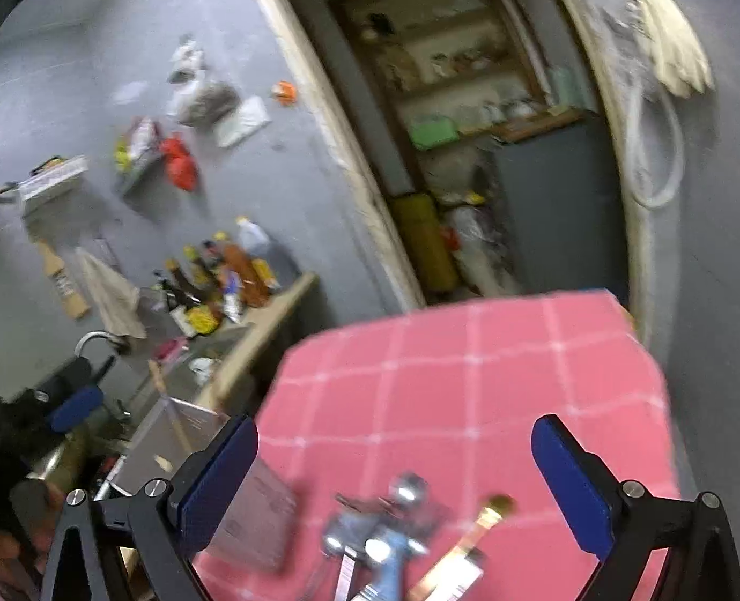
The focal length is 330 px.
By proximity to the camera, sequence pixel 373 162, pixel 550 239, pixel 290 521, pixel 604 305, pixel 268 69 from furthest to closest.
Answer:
pixel 550 239 > pixel 373 162 > pixel 268 69 > pixel 604 305 > pixel 290 521

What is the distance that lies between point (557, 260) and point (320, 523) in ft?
3.86

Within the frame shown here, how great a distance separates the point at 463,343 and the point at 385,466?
183 millimetres

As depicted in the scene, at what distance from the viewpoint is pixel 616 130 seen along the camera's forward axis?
556mm

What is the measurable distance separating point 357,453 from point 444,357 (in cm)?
15.5

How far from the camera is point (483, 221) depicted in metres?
1.64

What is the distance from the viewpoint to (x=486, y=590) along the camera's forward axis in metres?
0.16

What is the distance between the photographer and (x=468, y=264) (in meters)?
1.73

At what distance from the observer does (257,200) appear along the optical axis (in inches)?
34.96

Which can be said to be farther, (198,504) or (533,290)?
(533,290)

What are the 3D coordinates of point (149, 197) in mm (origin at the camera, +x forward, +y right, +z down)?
(975, -810, -392)

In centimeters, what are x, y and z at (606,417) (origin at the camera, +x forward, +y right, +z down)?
(23.4, 21.8, 10.5)

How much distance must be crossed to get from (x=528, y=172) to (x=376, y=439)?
39.60 inches

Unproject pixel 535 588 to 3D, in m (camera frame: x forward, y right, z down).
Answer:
(0.144, 0.115, 0.204)

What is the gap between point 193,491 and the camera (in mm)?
62

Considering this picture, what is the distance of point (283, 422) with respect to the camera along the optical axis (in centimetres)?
41.8

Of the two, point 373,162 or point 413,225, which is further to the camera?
point 413,225

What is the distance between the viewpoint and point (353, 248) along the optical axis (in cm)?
90.0

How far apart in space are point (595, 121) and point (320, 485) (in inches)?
49.50

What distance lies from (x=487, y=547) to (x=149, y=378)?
1068mm

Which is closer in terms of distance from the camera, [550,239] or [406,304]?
[406,304]

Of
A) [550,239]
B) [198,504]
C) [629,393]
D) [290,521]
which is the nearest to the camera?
[198,504]

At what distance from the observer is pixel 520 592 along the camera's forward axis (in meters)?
0.15
